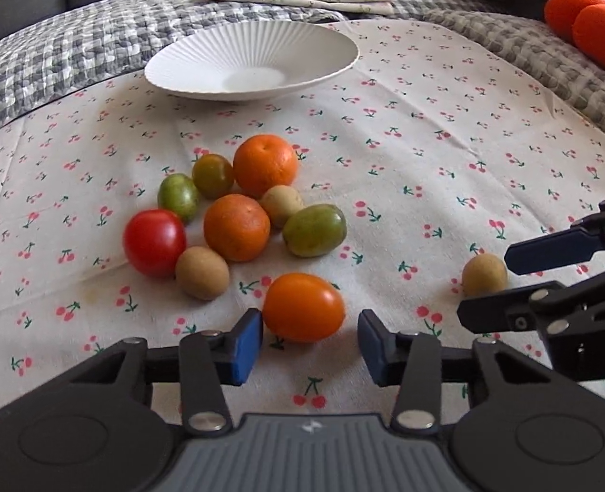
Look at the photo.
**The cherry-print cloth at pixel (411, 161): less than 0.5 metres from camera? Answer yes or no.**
yes

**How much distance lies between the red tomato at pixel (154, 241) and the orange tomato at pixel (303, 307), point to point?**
0.085 metres

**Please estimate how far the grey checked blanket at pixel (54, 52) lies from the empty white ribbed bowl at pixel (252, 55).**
0.287 metres

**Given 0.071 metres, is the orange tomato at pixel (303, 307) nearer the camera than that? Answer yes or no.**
no

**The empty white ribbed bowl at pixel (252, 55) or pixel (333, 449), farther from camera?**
the empty white ribbed bowl at pixel (252, 55)

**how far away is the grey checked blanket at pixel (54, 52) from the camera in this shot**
0.339 metres

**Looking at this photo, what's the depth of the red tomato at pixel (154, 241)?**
0.173 metres

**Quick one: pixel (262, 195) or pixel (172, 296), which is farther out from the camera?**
pixel (262, 195)

